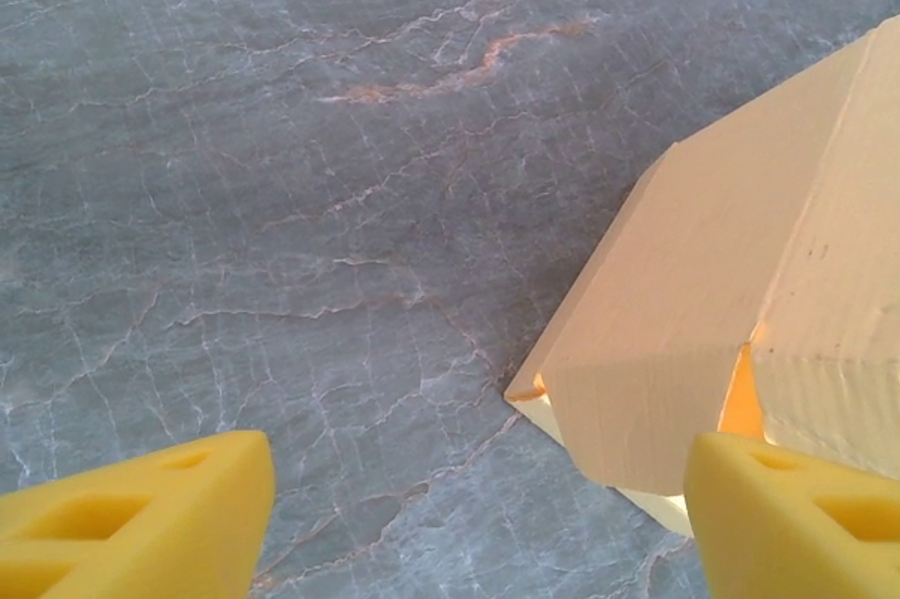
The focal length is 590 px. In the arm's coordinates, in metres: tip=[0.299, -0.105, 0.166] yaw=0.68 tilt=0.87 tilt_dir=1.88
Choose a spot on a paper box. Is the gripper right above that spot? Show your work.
Paper box: at (766, 293)
Going straight down, the gripper lands at: (326, 454)
Error right in the picture ≈ 0.089 m
Error up in the picture ≈ 0.040 m
Picture right, in the arm's axes = (cos(yaw), sin(yaw)) = (cos(0.68), sin(0.68)) = (0.778, 0.629)
Picture up, in the arm's axes = (-sin(yaw), cos(yaw)) = (-0.629, 0.778)
Move = error right · picture right + error up · picture up = 0.089 · (0.778, 0.629) + 0.040 · (-0.629, 0.778) = (0.044, 0.087) m
Target = tip + move = (0.299, -0.105) + (0.044, 0.087) = (0.343, -0.018) m
Distance to move = √(0.044² + 0.087²) = 0.097 m
Lined up (within 0.02 m)? 0.097 ≥ 0.02, so no
